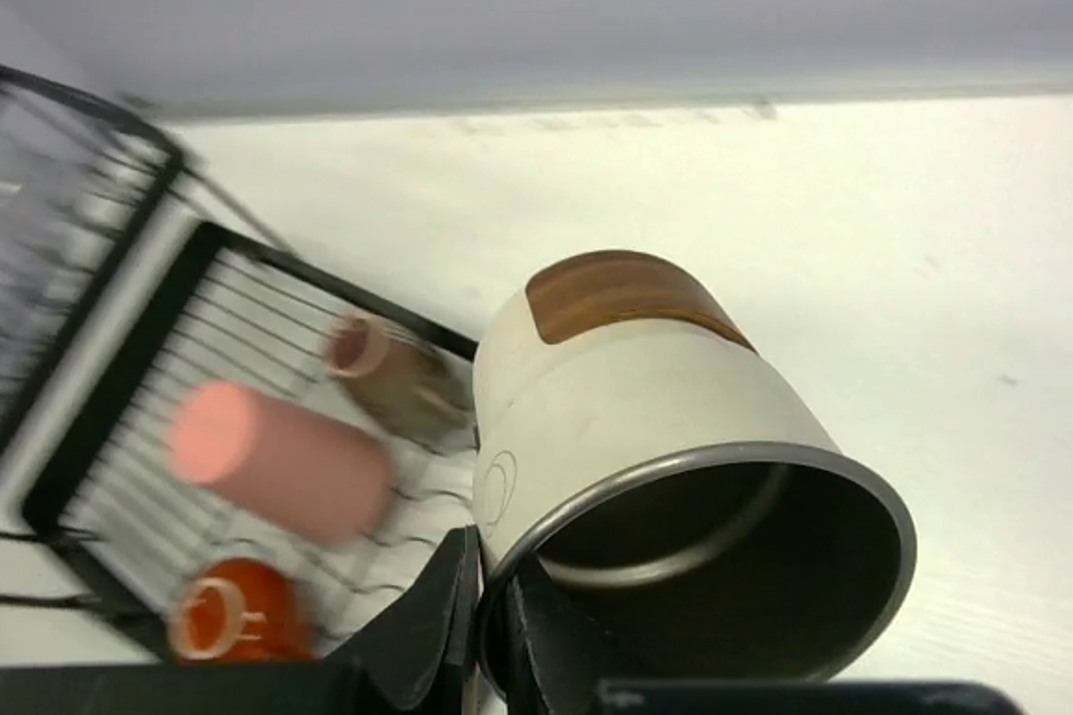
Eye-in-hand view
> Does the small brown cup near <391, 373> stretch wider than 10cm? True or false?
False
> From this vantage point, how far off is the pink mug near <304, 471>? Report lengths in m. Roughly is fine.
0.42
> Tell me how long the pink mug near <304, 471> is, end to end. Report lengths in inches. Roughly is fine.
6
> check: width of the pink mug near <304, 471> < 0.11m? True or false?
True
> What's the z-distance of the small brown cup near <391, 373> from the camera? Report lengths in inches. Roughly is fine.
17
